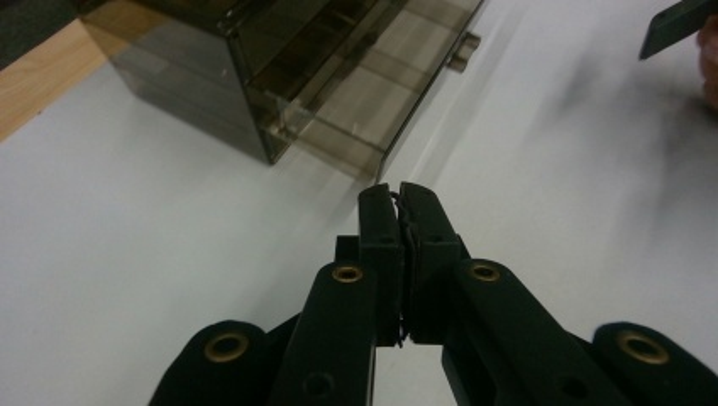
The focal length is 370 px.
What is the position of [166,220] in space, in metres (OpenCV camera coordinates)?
(-0.121, 0.012, 0.231)

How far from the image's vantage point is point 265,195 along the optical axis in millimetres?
241

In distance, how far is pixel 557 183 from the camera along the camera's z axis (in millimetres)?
248

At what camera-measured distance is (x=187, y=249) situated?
222mm

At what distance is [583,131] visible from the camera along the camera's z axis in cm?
26.9

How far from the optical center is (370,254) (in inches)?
3.10

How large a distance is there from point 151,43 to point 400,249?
20.1 centimetres

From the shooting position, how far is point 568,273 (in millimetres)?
218

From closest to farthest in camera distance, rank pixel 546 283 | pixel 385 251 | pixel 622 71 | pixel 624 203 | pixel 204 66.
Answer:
pixel 385 251, pixel 204 66, pixel 546 283, pixel 624 203, pixel 622 71

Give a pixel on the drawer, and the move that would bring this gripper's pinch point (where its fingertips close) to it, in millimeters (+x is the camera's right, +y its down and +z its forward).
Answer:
(339,105), offset (-24, -80, 166)

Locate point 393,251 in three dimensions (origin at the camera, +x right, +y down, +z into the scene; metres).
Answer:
(0.008, 0.010, 0.078)

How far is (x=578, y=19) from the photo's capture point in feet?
1.078

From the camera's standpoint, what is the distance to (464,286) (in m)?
0.069

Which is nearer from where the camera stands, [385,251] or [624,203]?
[385,251]

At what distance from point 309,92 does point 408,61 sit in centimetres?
10.0

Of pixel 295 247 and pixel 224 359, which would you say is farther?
pixel 295 247

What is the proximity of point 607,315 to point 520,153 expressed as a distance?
11.6 cm

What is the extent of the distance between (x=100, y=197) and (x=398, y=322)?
0.785ft
